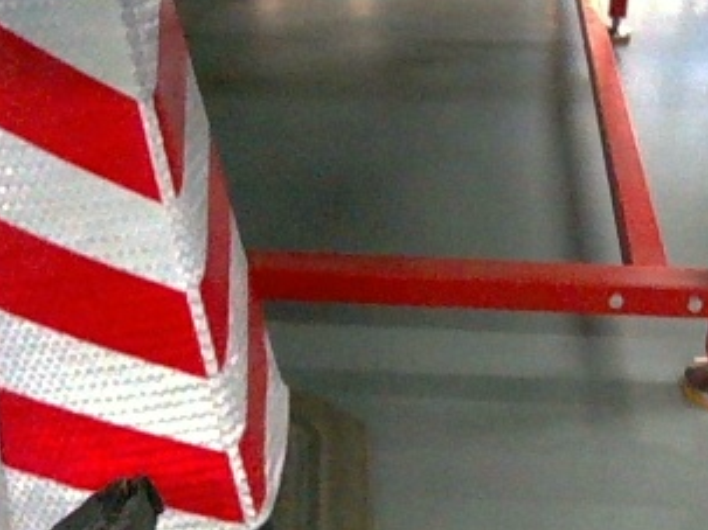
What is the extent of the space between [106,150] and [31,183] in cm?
5.3

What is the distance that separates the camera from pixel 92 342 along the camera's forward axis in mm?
661

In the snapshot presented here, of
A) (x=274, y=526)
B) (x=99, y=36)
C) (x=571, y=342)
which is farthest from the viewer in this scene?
(x=571, y=342)

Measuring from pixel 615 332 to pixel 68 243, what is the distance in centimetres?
72.1

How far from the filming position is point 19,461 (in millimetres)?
697

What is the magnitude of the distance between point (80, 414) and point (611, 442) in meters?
0.547

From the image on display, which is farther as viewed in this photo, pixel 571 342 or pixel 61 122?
pixel 571 342

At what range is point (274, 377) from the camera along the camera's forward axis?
2.821 feet

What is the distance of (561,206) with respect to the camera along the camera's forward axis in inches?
56.62

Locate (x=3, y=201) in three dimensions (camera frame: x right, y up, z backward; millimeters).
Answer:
(-222, 40, -622)

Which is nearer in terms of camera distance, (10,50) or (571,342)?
(10,50)

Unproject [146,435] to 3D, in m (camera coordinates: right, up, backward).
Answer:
(-0.149, -0.124, -0.691)

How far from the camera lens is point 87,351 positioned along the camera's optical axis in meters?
0.663

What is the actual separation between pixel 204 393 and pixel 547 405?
1.548ft

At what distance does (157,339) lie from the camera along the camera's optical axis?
662 mm

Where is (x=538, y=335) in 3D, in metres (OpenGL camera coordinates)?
(0.228, -0.087, -1.137)

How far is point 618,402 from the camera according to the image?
1.014 metres

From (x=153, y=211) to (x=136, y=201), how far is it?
0.012 metres

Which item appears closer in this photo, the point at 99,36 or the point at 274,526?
the point at 99,36

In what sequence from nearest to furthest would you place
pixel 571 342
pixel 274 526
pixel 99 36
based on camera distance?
pixel 99 36 < pixel 274 526 < pixel 571 342

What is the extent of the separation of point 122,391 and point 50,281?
3.67 inches

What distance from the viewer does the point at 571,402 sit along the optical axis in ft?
3.342

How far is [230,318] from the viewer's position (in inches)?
28.56
